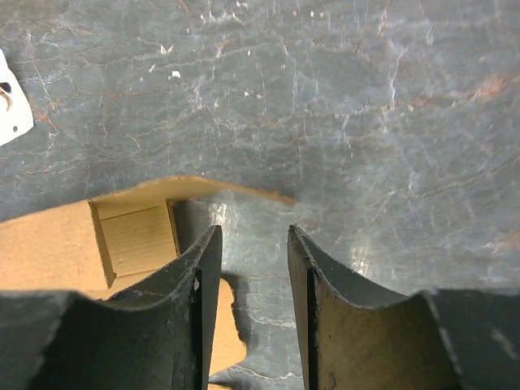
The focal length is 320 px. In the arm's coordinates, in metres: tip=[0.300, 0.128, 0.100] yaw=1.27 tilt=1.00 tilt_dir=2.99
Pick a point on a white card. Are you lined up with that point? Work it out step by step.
White card: pixel (17, 121)
Spot straight below the gripper: (281, 231)
Offset right in the picture ≈ -0.247 m
Offset up in the picture ≈ 0.102 m
Picture right, in the arm's axes = (cos(yaw), sin(yaw)) = (cos(1.27), sin(1.27)) = (0.296, 0.955)
Picture up, in the arm's axes = (-sin(yaw), cos(yaw)) = (-0.955, 0.296)
Move = offset right × picture right + offset up × picture up = -0.247 × (0.296, 0.955) + 0.102 × (-0.955, 0.296) = (-0.171, -0.206) m
Target = tip + move = (0.300, 0.128) + (-0.171, -0.206) = (0.129, -0.078) m
Distance to move = √((-0.171)² + (-0.206)²) = 0.268 m
Lined up (within 0.02 m)? 0.268 ≥ 0.02, so no
